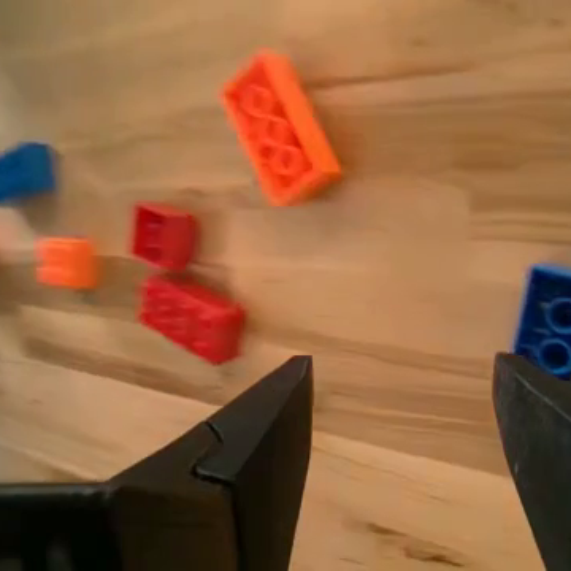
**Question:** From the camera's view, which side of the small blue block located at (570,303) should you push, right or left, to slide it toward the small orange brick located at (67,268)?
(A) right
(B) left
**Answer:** (A)

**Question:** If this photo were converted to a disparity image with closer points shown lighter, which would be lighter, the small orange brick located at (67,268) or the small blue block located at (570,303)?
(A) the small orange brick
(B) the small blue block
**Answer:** (B)

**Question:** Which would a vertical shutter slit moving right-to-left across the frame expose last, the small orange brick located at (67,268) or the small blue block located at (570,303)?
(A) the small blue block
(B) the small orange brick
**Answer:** (B)

